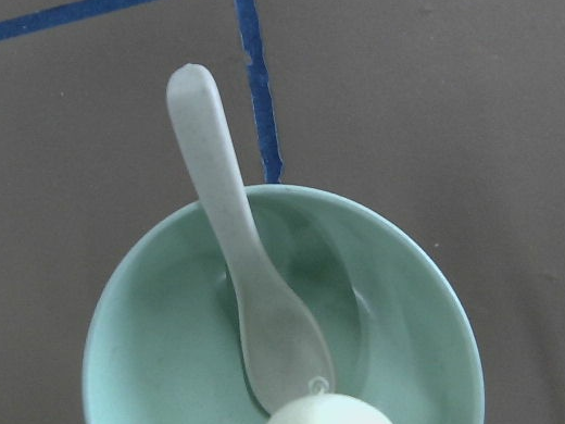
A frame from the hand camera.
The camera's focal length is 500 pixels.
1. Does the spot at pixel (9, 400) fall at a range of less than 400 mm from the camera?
yes
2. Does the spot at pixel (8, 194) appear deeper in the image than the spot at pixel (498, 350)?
yes
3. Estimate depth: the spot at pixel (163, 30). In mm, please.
around 241 mm
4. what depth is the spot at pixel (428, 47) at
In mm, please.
around 220 mm
